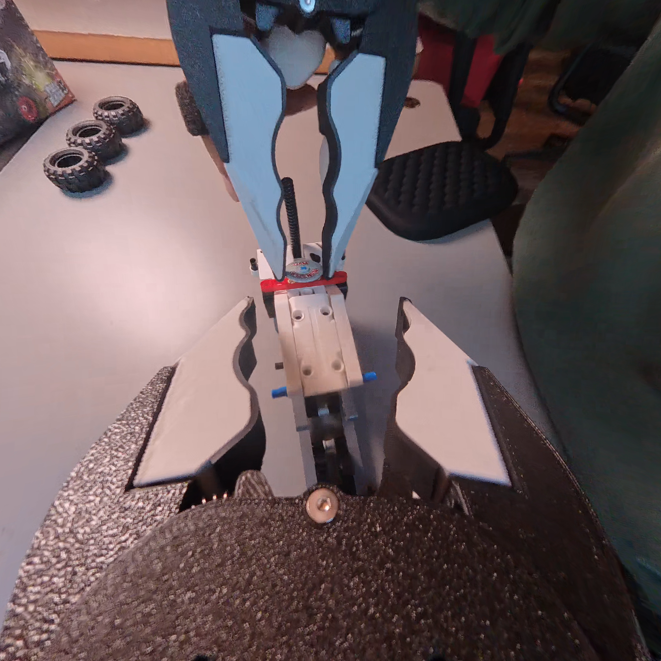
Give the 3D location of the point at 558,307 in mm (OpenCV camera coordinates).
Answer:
(171, -17, 208)

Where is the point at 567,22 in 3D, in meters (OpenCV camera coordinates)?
(0.191, -0.249, 0.224)

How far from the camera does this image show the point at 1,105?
13.29 inches

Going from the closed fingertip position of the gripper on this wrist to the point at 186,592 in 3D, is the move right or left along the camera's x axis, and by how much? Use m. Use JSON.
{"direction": "left", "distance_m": 0.022}

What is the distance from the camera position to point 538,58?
2.107 meters

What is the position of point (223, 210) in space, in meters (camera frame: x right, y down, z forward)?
(-0.121, -0.136, 0.315)

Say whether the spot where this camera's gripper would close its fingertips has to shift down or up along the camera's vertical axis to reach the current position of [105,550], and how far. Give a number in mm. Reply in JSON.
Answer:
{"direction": "down", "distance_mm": 53}

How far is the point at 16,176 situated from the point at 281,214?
0.320m

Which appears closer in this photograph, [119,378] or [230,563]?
[230,563]

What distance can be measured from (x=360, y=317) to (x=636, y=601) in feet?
0.832

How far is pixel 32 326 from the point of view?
0.241 metres

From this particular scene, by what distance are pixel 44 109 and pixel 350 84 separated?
0.512 meters

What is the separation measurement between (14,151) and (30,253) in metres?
0.194

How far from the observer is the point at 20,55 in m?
0.340

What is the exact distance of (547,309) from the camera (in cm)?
21.7

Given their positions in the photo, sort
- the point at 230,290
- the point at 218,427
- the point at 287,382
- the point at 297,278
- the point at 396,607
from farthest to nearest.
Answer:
the point at 230,290 > the point at 297,278 > the point at 287,382 > the point at 218,427 > the point at 396,607

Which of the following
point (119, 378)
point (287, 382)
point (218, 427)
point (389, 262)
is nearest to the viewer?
point (218, 427)

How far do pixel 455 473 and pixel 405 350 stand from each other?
1.90 inches

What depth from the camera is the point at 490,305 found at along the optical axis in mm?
268

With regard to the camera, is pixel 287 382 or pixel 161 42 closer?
pixel 287 382

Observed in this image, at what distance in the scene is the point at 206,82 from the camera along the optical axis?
10.6 centimetres

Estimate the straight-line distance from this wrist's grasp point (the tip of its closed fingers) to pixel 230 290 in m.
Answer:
0.150

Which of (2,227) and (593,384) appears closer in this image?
(593,384)

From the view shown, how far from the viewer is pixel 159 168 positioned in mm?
345

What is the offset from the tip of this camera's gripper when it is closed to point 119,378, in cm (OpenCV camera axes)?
(-17.0, 5.3, 7.0)

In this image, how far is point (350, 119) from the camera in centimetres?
12.4

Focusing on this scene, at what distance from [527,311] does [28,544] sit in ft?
1.276
